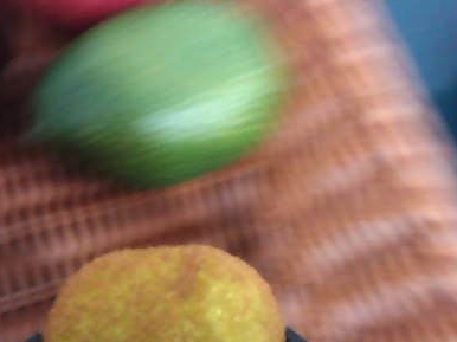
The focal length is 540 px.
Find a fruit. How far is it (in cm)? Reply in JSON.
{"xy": [169, 90], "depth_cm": 15.8}
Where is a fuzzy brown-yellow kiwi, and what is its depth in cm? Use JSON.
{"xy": [163, 336], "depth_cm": 9.8}
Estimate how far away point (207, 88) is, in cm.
16.0
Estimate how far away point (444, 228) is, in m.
0.150
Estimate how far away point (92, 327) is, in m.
0.102
